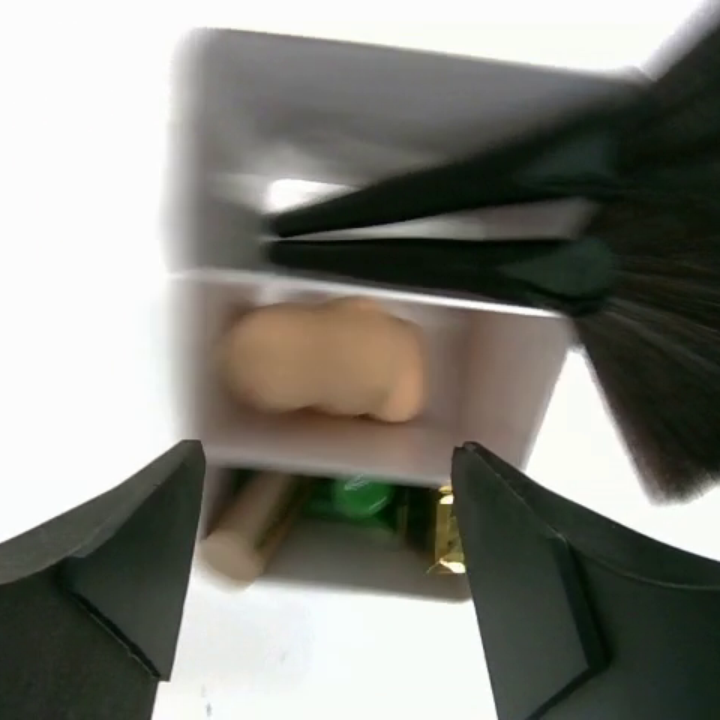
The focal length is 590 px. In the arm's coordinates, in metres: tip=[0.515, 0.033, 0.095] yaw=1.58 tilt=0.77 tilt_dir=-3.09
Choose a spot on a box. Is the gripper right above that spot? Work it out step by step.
Box: at (291, 119)
Where the gripper would land: (333, 416)
Gap right in the image ≈ -0.010 m
Gap up in the image ≈ 0.088 m
Image right, in the arm's axes = (cos(yaw), sin(yaw)) = (cos(1.58), sin(1.58)) = (-0.009, 1.000)
Image up, in the arm's axes = (-sin(yaw), cos(yaw)) = (-1.000, -0.009)
Move = gap right × image right + gap up × image up = -0.010 × (-0.009, 1.000) + 0.088 × (-1.000, -0.009) = (-0.088, -0.011) m
New position = tip + move = (0.515, 0.033) + (-0.088, -0.011) = (0.427, 0.022) m
Distance to move = √((-0.088)² + (-0.011)²) = 0.089 m
Lined up (within 0.02 m)? 0.089 ≥ 0.02, so no
